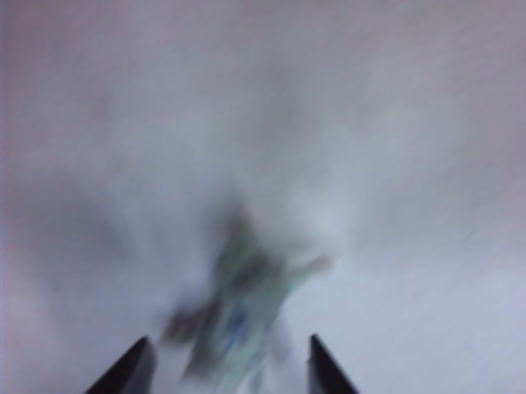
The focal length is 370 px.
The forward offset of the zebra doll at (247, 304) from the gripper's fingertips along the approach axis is 2.9 cm.
